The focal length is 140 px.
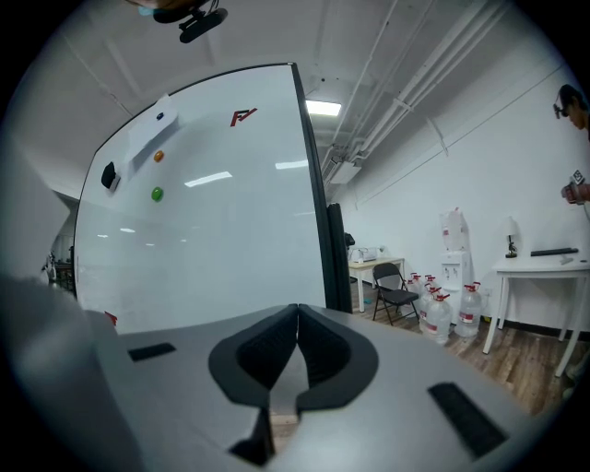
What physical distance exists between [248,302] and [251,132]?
335mm

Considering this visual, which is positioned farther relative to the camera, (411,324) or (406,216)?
(406,216)

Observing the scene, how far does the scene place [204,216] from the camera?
22.5 cm

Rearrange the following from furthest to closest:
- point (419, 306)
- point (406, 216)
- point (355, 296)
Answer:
point (355, 296), point (406, 216), point (419, 306)

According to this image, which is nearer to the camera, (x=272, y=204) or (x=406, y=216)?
(x=272, y=204)

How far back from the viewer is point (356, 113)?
2.014m

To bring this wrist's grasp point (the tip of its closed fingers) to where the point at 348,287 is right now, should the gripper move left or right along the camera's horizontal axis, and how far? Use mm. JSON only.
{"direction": "right", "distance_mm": 87}

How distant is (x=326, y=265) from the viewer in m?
0.217

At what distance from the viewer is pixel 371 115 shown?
76.24 inches

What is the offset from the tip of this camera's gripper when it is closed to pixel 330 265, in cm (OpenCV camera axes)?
(5.9, -0.6, 11.0)

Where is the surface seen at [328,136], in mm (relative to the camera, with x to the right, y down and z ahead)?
(650, -2085, 2518)

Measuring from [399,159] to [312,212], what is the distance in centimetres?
291.0

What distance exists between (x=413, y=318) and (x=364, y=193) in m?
2.940

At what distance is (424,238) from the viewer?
1.733 metres

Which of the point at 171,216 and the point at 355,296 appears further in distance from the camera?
the point at 355,296

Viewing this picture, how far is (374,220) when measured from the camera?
3.001 meters

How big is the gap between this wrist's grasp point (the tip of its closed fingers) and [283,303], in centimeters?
11.7

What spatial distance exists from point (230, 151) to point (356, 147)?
3.009 metres

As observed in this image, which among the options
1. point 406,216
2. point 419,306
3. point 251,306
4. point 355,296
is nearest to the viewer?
point 251,306

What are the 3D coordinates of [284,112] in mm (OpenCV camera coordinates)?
(-30, -285, 259)

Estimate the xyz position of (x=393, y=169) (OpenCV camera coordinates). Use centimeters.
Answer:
(185.0, -130.3, 223.2)

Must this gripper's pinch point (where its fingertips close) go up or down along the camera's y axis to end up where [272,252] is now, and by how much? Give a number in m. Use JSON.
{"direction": "up", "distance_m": 0.028}

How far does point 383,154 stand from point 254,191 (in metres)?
3.302

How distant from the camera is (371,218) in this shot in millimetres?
3140

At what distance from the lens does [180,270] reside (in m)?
0.211

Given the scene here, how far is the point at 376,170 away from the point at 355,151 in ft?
2.279

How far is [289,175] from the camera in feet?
0.777
